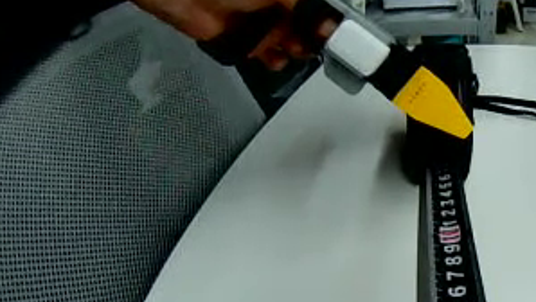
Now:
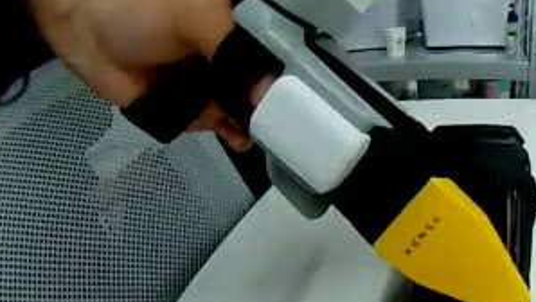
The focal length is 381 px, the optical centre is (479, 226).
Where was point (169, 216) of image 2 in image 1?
[196, 132]
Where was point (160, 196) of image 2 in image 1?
[195, 115]
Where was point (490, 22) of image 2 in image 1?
out of view
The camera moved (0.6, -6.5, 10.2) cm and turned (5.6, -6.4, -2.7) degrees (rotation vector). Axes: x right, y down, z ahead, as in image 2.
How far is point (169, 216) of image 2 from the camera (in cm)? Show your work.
In image 1: (196, 132)
Lens distortion: too large to triangulate
Depth by eye ≈ 21.4 cm
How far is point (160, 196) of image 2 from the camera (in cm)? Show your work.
In image 1: (195, 115)
Lens distortion: too large to triangulate
Depth by eye ≈ 20.8 cm
